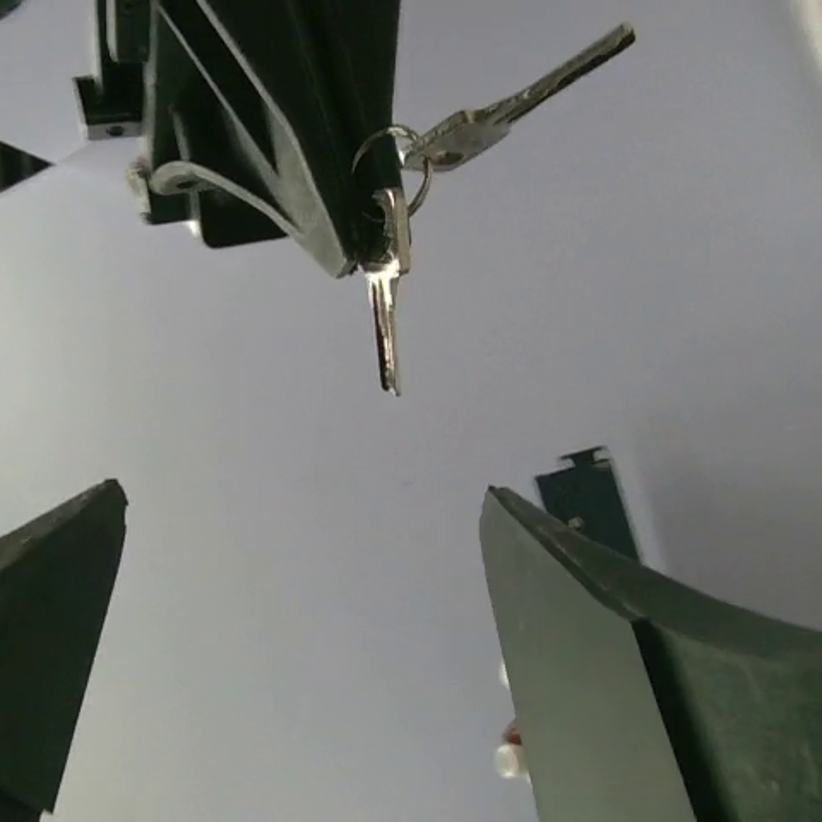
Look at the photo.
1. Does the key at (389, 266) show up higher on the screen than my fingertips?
yes
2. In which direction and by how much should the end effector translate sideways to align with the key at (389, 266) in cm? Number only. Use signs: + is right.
+1.7
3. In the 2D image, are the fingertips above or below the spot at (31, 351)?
below
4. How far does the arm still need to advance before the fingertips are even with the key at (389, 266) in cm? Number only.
2.0
